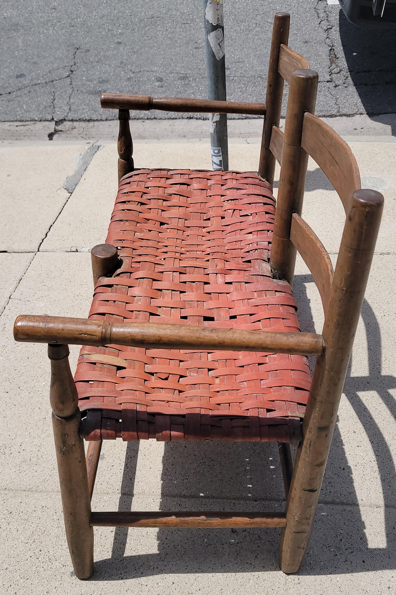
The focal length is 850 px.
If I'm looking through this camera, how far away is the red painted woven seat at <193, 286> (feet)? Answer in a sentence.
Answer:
From the look of it, the red painted woven seat at <193, 286> is 5.6 feet from the camera.
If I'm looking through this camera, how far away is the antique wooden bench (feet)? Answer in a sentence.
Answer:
From the look of it, the antique wooden bench is 5.4 feet from the camera.
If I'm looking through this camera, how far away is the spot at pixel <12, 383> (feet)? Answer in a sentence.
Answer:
From the look of it, the spot at pixel <12, 383> is 6.6 feet from the camera.
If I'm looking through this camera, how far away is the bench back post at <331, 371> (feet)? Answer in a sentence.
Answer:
From the look of it, the bench back post at <331, 371> is 4.4 feet from the camera.
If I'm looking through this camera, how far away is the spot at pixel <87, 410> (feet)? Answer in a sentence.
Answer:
From the look of it, the spot at pixel <87, 410> is 4.7 feet from the camera.
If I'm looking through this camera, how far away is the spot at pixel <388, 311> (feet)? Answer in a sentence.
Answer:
From the look of it, the spot at pixel <388, 311> is 7.3 feet from the camera.
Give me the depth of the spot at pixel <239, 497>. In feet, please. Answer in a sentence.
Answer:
The range from the camera to the spot at pixel <239, 497> is 5.8 feet.
